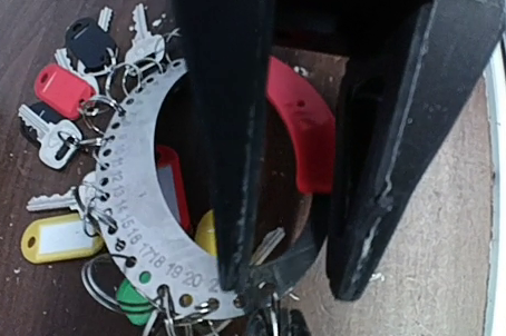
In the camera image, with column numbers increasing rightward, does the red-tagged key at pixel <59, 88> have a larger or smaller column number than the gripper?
smaller

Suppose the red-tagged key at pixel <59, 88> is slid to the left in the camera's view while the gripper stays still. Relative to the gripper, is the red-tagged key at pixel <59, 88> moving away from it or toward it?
away from it

